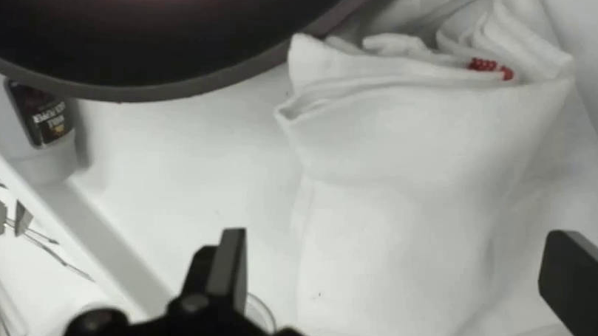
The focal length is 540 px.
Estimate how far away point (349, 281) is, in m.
0.239
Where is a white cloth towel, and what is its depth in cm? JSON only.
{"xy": [441, 134], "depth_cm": 19.2}
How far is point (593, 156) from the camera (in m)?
0.218
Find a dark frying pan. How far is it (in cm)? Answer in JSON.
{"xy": [132, 10], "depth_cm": 25.1}
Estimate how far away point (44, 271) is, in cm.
36.3
